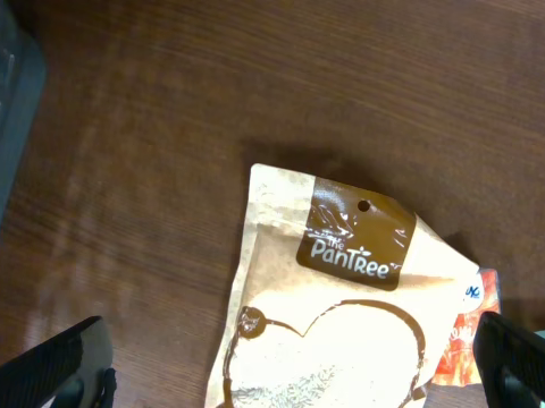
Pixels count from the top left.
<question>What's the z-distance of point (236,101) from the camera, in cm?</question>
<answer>27.9 cm</answer>
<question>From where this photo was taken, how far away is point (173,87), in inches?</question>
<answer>11.2 in</answer>
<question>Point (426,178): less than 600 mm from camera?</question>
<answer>yes</answer>
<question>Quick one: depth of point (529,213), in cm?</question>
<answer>25.7 cm</answer>
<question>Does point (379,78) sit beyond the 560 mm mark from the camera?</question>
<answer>no</answer>
